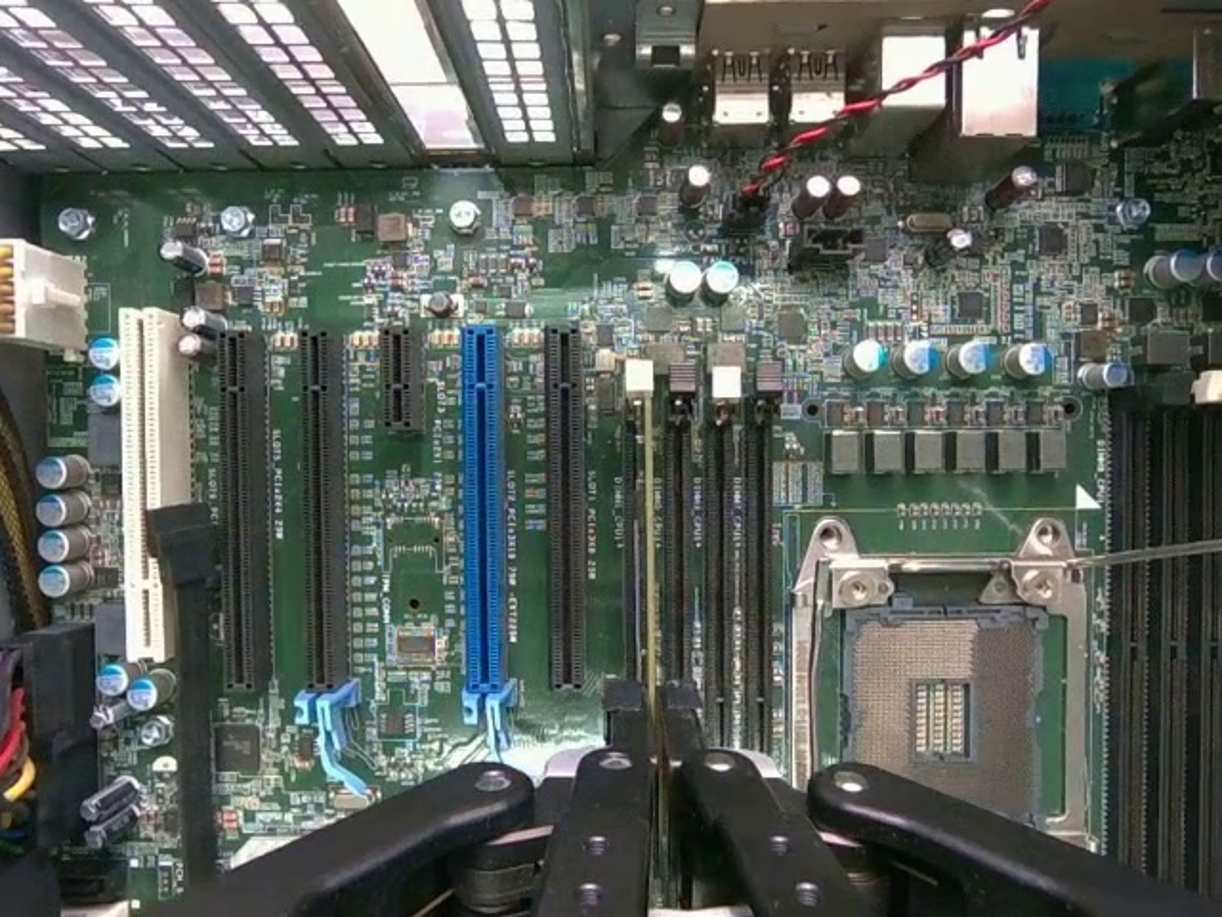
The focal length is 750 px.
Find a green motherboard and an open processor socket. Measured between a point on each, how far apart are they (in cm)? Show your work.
Green motherboard: pixel (421, 553), depth ≈ 19.5 cm
Open processor socket: pixel (934, 690), depth ≈ 19.3 cm
Offset across the image ≈ 13.7 cm
Depth offset = 19.5 - 19.3 = 0.2 cm
Straight-line distance = √(offset across the image² + depth offset²) = √(13.7² + 0.2²) = 13.7 cm
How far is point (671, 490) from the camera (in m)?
0.190
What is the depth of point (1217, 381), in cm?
17.3
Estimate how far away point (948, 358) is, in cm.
19.0
